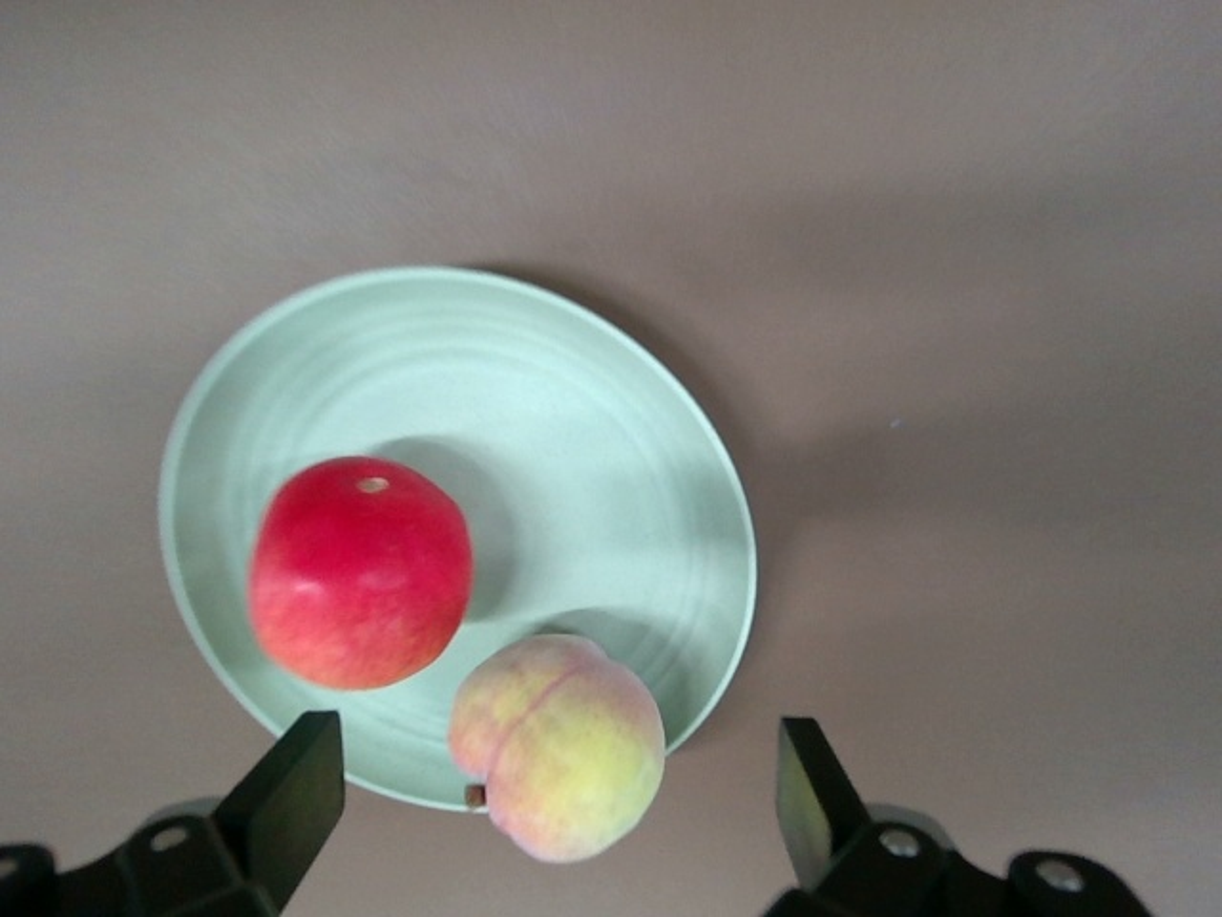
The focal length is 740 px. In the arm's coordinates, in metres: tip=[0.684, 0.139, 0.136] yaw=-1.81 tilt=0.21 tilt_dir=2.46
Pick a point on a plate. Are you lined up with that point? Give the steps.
Plate: at (573, 461)
Spot straight below the gripper: (616, 510)
Error right in the image: about -0.016 m
Error up in the image: about 0.021 m
Image right, in the arm's axes = (cos(yaw), sin(yaw)) = (cos(-1.81), sin(-1.81)) = (-0.237, -0.972)
Image up, in the arm's axes = (-sin(yaw), cos(yaw)) = (0.972, -0.237)
Move = error right * image right + error up * image up = -0.016 * (-0.237, -0.972) + 0.021 * (0.972, -0.237) = (0.024, 0.011) m
Goal = tip + move = (0.684, 0.139) + (0.024, 0.011) = (0.708, 0.150) m
Length of the move = sqrt(0.024^2 + 0.011^2) = 0.026 m
Lined up (within 0.02 m)? 0.026 >= 0.02, so no
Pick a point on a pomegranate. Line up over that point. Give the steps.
Pomegranate: at (361, 570)
Spot straight below the gripper: (616, 510)
Error right in the image: about -0.074 m
Error up in the image: about 0.005 m (measured in the arm's xy plane; from this camera angle, the point appears below the landing spot)
Image right, in the arm's axes = (cos(yaw), sin(yaw)) = (cos(-1.81), sin(-1.81)) = (-0.237, -0.972)
Image up, in the arm's axes = (-sin(yaw), cos(yaw)) = (0.972, -0.237)
Move = error right * image right + error up * image up = -0.074 * (-0.237, -0.972) + 0.005 * (0.972, -0.237) = (0.022, 0.071) m
Goal = tip + move = (0.684, 0.139) + (0.022, 0.071) = (0.706, 0.210) m
Length of the move = sqrt(0.022^2 + 0.071^2) = 0.074 m
Lined up before the move (within 0.02 m)? 0.074 >= 0.02, so no
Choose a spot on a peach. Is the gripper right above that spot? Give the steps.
Peach: at (558, 747)
Spot straight below the gripper: (616, 510)
Error right in the image: about -0.013 m
Error up in the image: about -0.054 m
Image right, in the arm's axes = (cos(yaw), sin(yaw)) = (cos(-1.81), sin(-1.81)) = (-0.237, -0.972)
Image up, in the arm's axes = (-sin(yaw), cos(yaw)) = (0.972, -0.237)
Move = error right * image right + error up * image up = -0.013 * (-0.237, -0.972) + (-0.054) * (0.972, -0.237) = (-0.049, 0.025) m
Goal = tip + move = (0.684, 0.139) + (-0.049, 0.025) = (0.635, 0.164) m
Length of the move = sqrt((-0.049)^2 + 0.025^2) = 0.055 m
Lined up (within 0.02 m)? 0.055 >= 0.02, so no
